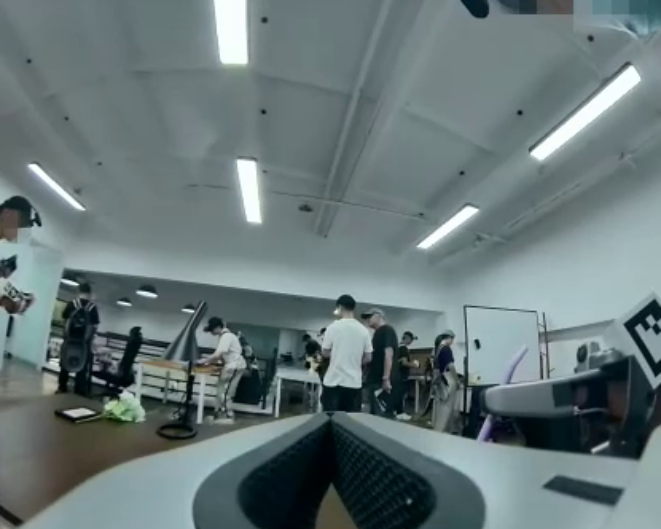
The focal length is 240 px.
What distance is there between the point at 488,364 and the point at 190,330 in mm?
2789

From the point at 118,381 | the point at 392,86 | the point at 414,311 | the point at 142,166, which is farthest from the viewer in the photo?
the point at 414,311

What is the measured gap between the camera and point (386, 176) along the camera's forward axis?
323.7 cm

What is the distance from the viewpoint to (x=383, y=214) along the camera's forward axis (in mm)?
4050

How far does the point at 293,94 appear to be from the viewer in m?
2.363

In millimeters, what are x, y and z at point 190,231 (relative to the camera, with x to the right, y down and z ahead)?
(-2657, -676, 4210)

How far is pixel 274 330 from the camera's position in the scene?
5.223 m

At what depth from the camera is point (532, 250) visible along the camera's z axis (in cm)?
313.5

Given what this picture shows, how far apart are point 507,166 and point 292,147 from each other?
264.9 centimetres

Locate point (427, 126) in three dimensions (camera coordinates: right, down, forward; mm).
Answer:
(1069, -1549, 2443)

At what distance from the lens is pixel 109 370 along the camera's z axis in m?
2.403

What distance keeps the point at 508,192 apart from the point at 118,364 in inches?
228.80

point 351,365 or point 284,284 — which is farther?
point 284,284

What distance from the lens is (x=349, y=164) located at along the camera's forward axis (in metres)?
3.179

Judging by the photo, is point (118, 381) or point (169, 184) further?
point (169, 184)

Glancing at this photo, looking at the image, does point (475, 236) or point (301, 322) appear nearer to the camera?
point (475, 236)

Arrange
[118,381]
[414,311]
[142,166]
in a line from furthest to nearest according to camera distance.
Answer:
1. [414,311]
2. [142,166]
3. [118,381]

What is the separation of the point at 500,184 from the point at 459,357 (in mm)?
3179

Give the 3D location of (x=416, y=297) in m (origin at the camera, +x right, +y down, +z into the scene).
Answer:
(1.764, 0.645, 4.734)

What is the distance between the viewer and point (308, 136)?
287.2cm

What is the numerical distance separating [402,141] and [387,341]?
2323 millimetres

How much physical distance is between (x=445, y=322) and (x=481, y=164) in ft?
10.961

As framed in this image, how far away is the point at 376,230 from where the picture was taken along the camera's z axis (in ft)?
14.799
